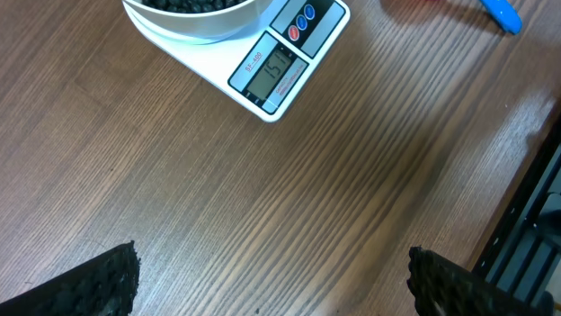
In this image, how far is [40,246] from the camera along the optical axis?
27.5 centimetres

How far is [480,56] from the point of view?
0.326m

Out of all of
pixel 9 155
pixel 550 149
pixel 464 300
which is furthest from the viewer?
pixel 550 149

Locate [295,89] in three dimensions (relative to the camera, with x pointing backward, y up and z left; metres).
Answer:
(-0.292, 0.068, -0.015)

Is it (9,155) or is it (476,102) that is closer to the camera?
(9,155)

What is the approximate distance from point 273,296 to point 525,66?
0.377m

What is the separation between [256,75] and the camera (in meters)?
0.286

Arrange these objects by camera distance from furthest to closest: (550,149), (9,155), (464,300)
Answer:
(550,149), (9,155), (464,300)

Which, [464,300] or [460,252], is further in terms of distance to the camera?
[460,252]

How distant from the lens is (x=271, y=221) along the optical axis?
29.3 cm

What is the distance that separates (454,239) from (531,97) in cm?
18.5

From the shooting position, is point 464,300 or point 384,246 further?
point 384,246

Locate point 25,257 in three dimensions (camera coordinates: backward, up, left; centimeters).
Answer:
(-27.3, -9.4, 24.1)

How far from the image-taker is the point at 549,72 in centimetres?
33.1

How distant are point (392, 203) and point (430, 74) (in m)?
0.149

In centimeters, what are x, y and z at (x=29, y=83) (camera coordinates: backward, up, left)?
(-28.8, 7.4, 25.0)

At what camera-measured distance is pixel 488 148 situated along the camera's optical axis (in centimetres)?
31.7

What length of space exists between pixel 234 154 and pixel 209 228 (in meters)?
0.077

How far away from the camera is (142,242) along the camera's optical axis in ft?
0.924

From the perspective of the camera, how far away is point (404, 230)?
0.302 meters

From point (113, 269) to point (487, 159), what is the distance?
0.361 meters

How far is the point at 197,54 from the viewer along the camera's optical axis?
28.0 centimetres

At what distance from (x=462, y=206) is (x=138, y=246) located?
0.334 metres
